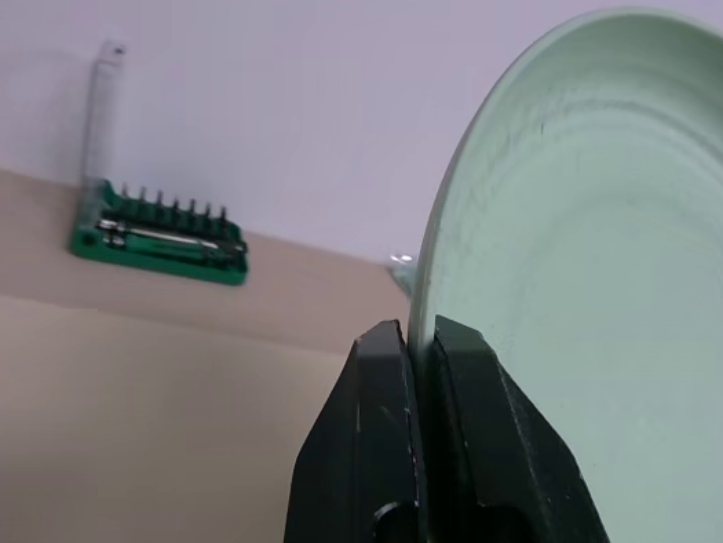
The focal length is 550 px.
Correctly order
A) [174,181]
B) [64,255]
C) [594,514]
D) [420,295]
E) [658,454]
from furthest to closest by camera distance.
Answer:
1. [174,181]
2. [64,255]
3. [658,454]
4. [420,295]
5. [594,514]

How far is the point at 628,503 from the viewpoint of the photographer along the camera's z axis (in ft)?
0.412

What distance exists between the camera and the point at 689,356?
0.490 ft

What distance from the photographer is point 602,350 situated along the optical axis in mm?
132

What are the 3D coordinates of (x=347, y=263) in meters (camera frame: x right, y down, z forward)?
(-0.016, -0.009, 0.666)

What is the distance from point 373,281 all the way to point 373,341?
57.0 cm

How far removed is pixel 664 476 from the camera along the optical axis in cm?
13.3

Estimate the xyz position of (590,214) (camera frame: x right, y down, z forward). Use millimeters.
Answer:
(59, -15, 142)

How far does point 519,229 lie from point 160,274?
1.369 feet

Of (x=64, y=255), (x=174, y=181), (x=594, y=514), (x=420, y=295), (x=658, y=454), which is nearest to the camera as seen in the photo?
(x=594, y=514)

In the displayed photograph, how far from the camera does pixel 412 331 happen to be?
0.289 ft

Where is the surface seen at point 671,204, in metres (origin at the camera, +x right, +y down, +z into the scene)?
(0.092, -0.020, 0.161)

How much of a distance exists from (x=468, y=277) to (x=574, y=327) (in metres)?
0.034

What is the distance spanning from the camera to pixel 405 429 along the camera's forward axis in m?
0.066

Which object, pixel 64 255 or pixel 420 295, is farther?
pixel 64 255

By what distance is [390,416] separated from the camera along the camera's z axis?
0.221 ft

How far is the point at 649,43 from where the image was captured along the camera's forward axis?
150mm

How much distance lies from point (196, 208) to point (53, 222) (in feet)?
0.496

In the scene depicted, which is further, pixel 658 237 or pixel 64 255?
pixel 64 255

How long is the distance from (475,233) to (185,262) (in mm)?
416

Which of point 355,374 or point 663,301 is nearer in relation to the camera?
point 355,374

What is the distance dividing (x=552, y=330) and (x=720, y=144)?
3.80 inches

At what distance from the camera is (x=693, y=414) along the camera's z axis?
0.144 meters
